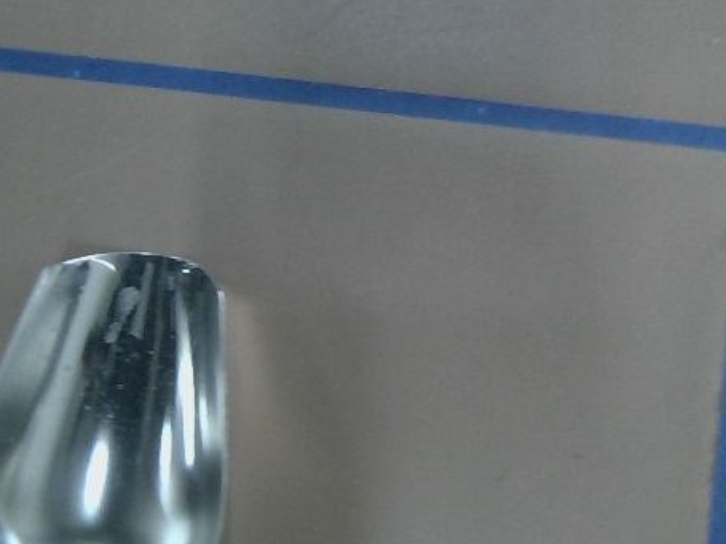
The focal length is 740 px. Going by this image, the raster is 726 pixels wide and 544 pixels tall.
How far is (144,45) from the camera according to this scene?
316mm

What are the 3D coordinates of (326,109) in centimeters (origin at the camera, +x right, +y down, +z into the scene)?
(-1.5, -6.9, 31.3)

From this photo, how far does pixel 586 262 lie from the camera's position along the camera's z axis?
0.308 meters

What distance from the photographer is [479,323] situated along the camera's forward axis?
30.7 cm

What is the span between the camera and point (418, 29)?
0.314 meters

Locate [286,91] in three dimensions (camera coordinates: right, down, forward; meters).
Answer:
(-0.032, -0.076, 0.314)

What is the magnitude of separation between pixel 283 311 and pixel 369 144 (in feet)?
0.260

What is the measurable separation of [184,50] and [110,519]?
191 millimetres

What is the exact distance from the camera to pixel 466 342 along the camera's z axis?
0.307 m

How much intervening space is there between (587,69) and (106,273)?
0.217 metres

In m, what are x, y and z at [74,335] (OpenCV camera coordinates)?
(-0.113, 0.025, 0.293)

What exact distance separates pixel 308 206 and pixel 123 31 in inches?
4.22

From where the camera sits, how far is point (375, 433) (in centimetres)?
30.6

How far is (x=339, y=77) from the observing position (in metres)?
0.314

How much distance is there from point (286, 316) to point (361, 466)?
70mm

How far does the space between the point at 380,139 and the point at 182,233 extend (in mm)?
92

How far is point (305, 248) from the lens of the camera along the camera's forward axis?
0.310 metres

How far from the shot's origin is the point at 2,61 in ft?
1.036
